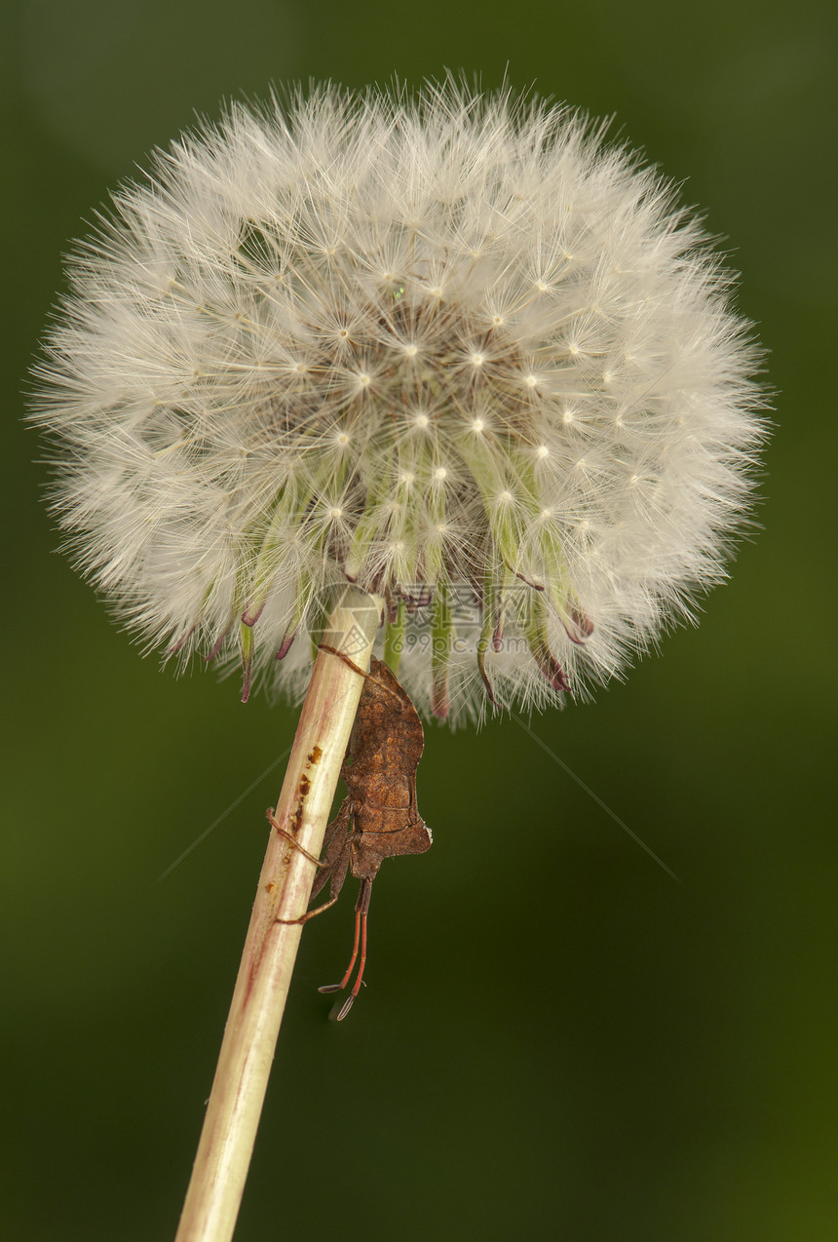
What's the distance from my viewpoint to the white dandelion seed in centimeters? About 7.9 cm.
Tell me the distance from the viewpoint to the spot at pixel [385, 421]. Measure in centimeters. About 7.9 cm.
In three-dimensional space, how far apart are the white dandelion seed at [386, 347] and the spot at pixel [644, 300] in centimeters? About 1.8 cm.
Looking at this photo, what's the depth of the spot at pixel [644, 300] in centimeters? About 8.6 cm.
Not the pixel distance, the real one: how far is the brown insect at [372, 803] from the spot at pixel [385, 421] in centimeters? About 2.2 cm.
Work out how far the brown insect is from the camera's viewpoint. Measure in centimeters. About 7.9 cm.
How far does the spot at pixel [294, 383] lie from the point of view of this shot in centimeters? About 8.1 cm.
Please give distance of the spot at pixel [294, 383] from the spot at pixel [630, 409]. Measure in centimeters. About 2.1 cm.
